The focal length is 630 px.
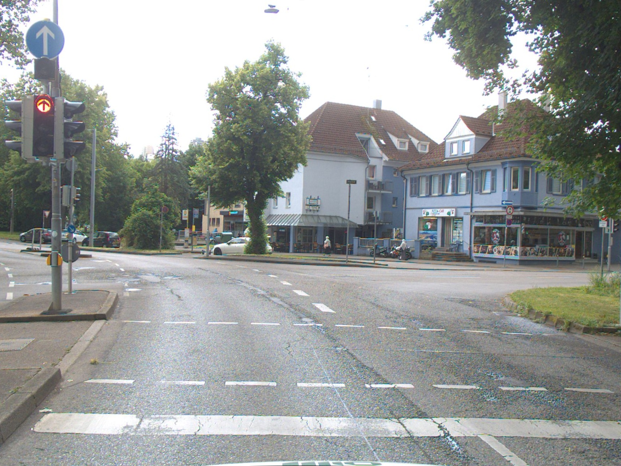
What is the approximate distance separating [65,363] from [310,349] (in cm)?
300

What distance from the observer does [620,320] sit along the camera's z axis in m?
11.5

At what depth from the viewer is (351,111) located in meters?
64.1

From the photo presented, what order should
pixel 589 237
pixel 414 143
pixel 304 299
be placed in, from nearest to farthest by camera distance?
pixel 304 299, pixel 589 237, pixel 414 143

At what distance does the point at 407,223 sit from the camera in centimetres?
5495

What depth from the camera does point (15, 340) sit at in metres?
8.37

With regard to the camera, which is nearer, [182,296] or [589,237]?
[182,296]

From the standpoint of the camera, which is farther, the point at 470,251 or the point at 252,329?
the point at 470,251

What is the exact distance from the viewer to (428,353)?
26.8ft

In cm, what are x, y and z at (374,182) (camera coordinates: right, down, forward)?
(619, -461, 6049)

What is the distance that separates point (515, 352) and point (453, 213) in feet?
138

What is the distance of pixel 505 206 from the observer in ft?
147

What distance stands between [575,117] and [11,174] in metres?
67.0

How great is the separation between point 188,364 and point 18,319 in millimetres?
4298

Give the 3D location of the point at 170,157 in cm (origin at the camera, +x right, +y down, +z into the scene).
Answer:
(-1783, -914, 7957)

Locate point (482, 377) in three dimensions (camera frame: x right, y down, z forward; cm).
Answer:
(190, 151, 696)

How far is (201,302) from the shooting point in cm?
1306

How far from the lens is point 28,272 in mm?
20899

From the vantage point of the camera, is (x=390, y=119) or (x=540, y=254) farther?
(x=390, y=119)

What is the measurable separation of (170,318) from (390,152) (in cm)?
5262

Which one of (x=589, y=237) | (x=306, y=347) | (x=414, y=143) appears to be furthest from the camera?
(x=414, y=143)

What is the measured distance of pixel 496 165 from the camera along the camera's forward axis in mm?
45868

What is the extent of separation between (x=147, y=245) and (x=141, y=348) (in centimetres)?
3643
